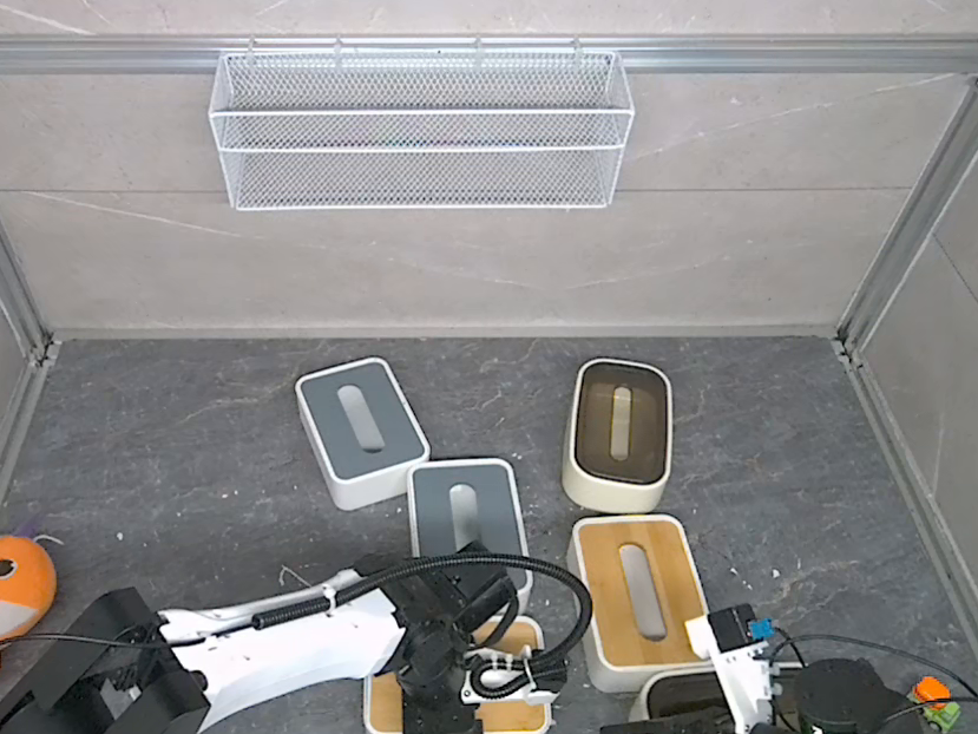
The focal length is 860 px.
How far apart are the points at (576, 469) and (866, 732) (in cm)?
49.4
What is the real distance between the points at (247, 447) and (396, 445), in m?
0.206
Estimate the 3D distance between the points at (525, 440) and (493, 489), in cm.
13.1
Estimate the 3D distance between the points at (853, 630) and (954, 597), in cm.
16.8
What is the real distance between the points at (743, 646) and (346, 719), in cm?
41.8
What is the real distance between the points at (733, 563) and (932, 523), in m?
0.304
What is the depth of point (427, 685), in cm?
72.0
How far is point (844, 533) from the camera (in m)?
1.028
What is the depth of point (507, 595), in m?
0.719
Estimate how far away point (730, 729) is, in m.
0.638
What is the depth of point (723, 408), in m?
1.155
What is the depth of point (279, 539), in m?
1.023
